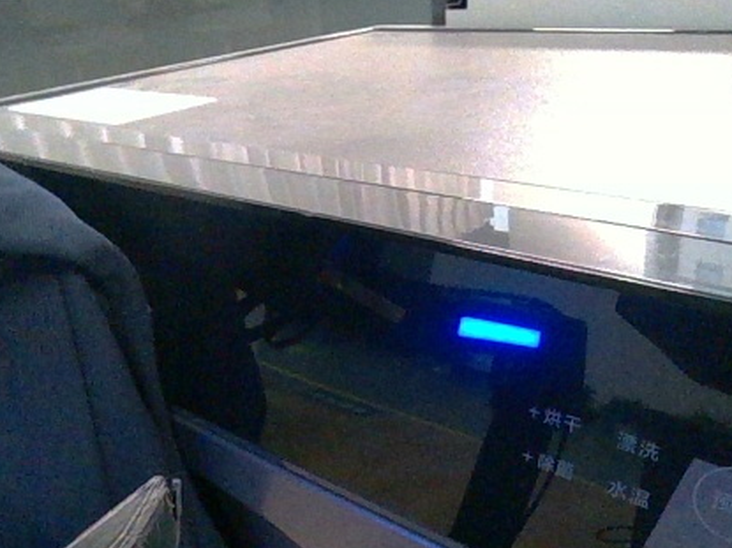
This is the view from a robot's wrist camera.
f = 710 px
- Which is nearest the camera out of the spot at (x=307, y=147) and the spot at (x=270, y=83)?
= spot at (x=307, y=147)
- Can you tell if the spot at (x=642, y=221) is closer to the camera than the spot at (x=586, y=43)?
= Yes.
- Need the closer of the spot at (x=291, y=496) and the spot at (x=572, y=106) to the camera.
= spot at (x=291, y=496)
- At what distance from the camera does the spot at (x=69, y=192) appear, in inches? Roughly is fine. Digits only.
= 12
- Distance from the spot at (x=69, y=192) to the spot at (x=291, y=496), in inches? Roughly is fine. Digits only.
= 6
- So how far is the spot at (x=307, y=147) from the spot at (x=642, y=221), in inches? Roughly is fine. Digits only.
= 6
